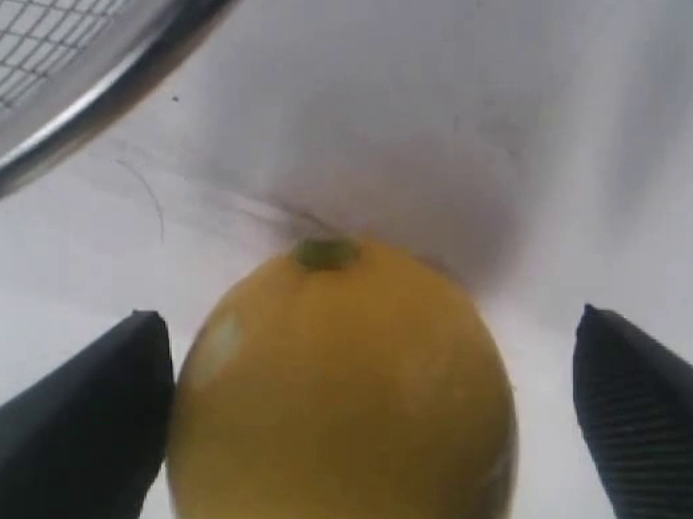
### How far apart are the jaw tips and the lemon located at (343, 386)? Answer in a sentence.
The lemon located at (343, 386) is located 2.7 cm from the end effector's fingertips.

